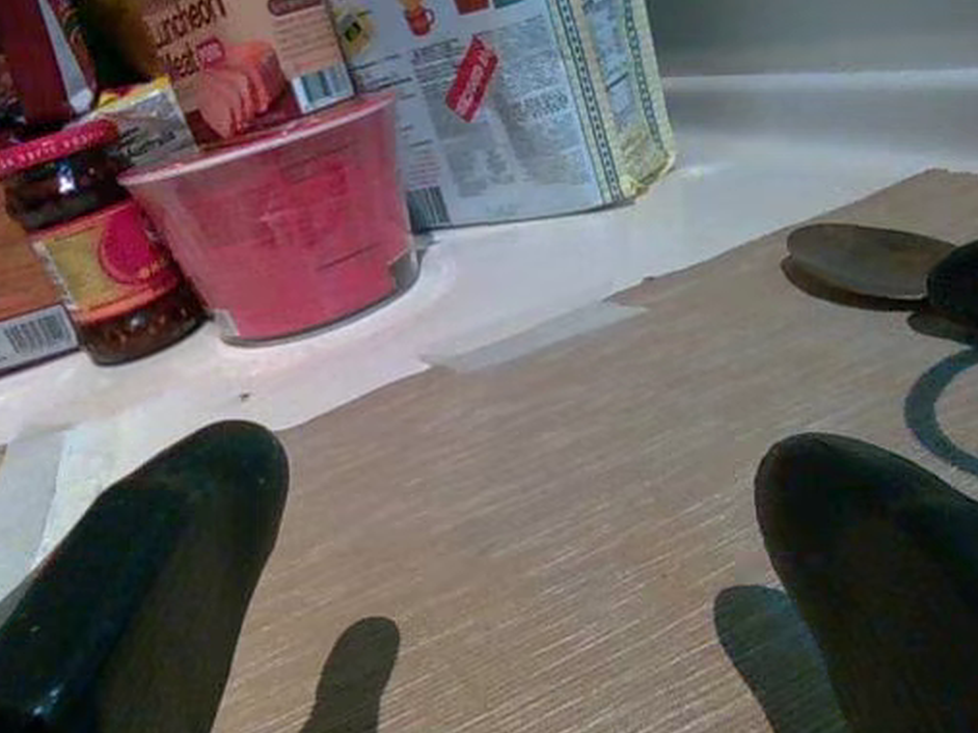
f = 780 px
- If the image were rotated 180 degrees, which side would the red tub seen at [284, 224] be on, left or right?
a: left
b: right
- b
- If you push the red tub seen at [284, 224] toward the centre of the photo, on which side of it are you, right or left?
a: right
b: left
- b
